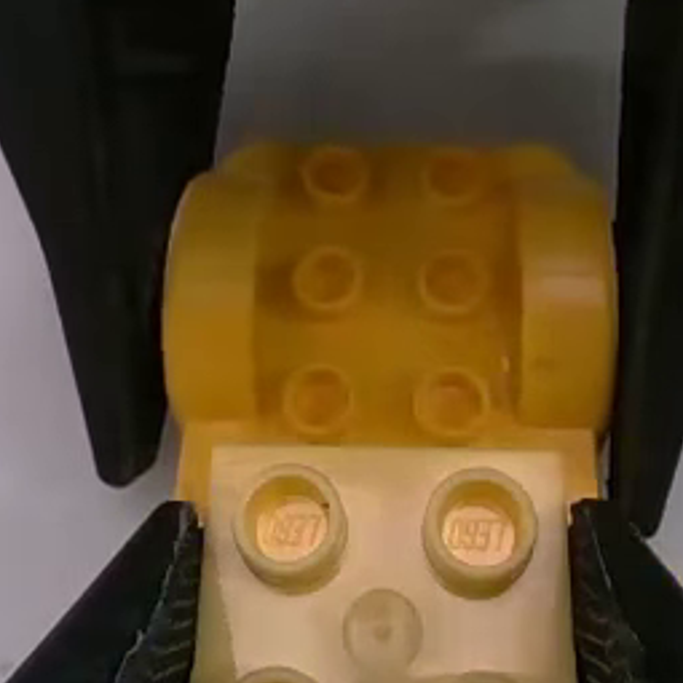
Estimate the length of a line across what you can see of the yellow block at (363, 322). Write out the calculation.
Real size ≈ 5.4 cm
Opposite edges: (163, 328), (613, 315)
Apparent size = √((613 - 163)² + (328 - 315)²) = 450 px
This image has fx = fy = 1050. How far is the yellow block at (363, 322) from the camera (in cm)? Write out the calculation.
Distance from the camera = focal length · real size / apparent size = 1050 · 5.4 / 450 = 12.6 cm
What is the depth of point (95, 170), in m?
0.120
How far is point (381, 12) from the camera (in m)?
0.190
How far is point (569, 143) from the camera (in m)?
0.174
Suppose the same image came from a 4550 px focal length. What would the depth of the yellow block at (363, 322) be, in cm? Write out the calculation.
Distance from the camera = focal length · real size / apparent size = 4550 · 5.4 / 450 = 54.6 cm
